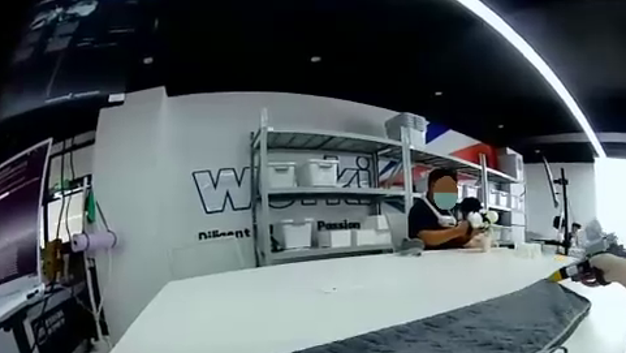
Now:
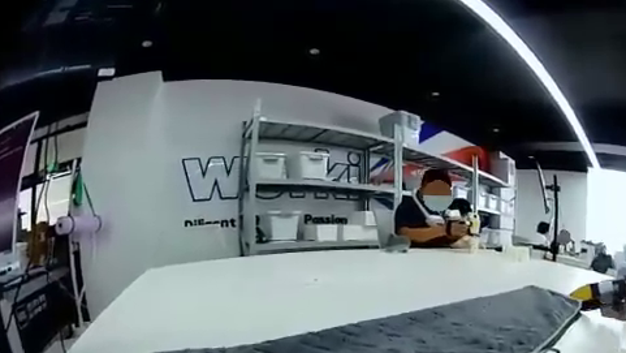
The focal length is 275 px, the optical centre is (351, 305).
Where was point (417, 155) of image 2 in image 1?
[425, 156]
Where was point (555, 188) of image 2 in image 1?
[563, 181]
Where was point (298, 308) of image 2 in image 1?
[320, 317]
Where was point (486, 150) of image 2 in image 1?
[492, 147]
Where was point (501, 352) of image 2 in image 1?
[511, 352]
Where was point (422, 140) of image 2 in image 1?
[428, 140]
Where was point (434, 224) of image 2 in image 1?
[446, 225]
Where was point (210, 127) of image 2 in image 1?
[218, 139]
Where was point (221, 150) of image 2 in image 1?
[231, 161]
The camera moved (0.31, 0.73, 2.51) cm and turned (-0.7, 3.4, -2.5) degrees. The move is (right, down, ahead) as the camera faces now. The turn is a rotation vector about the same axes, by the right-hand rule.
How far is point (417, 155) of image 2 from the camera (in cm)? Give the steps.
Same point in image 1: (425, 156)
Lens distortion: too large to triangulate
Estimated depth ≈ 290.8 cm
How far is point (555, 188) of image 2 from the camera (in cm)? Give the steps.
Same point in image 1: (563, 181)
Lens distortion: too large to triangulate
Estimated depth ≈ 167.6 cm
